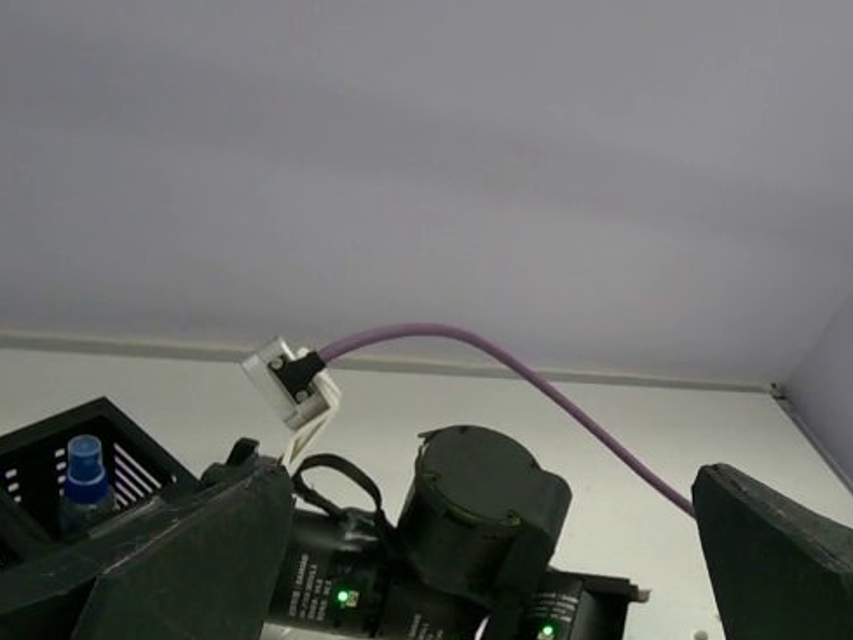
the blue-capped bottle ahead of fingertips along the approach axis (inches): 5.1
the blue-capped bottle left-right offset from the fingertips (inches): 10.0 to the left
